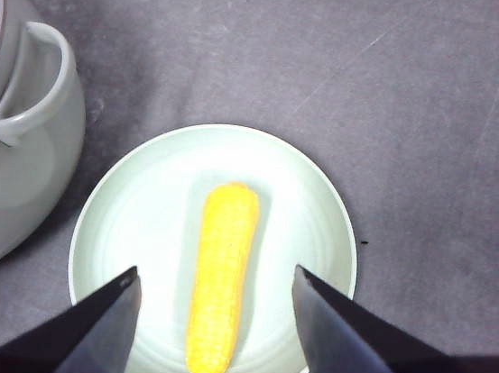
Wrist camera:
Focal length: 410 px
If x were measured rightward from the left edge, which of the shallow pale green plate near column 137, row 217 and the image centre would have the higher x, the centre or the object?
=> the centre
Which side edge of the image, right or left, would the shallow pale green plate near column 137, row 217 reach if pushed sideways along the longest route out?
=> right
